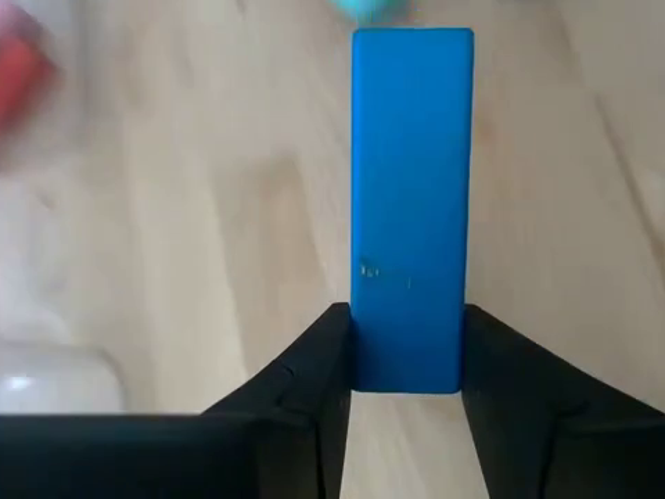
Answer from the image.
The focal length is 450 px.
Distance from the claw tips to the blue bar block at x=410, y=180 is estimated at 39 millimetres.
